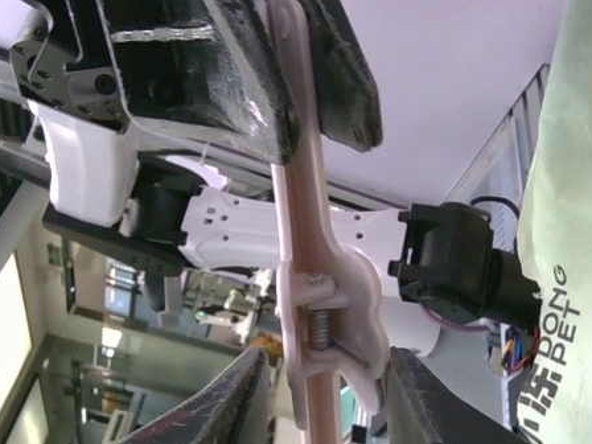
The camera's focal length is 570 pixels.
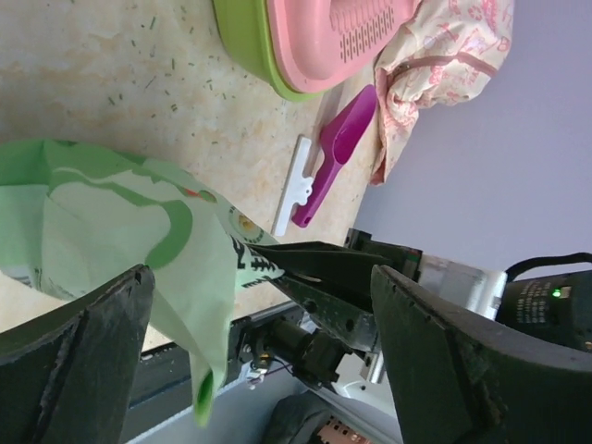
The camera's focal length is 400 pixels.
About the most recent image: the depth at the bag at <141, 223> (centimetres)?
approximately 19.1cm

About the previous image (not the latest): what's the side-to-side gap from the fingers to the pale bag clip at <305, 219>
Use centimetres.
left 0.4cm

